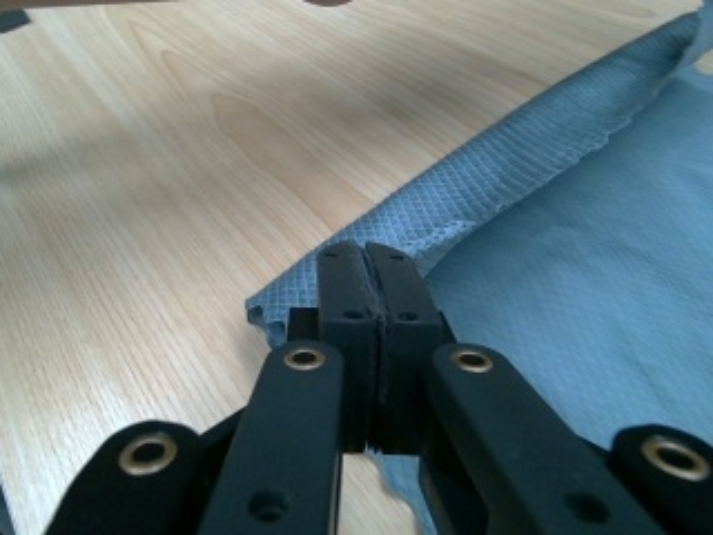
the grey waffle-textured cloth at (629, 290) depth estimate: 16.7cm
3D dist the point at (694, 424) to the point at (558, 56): 19.0cm
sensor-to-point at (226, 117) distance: 23.0cm
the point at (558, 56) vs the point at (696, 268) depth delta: 8.3cm
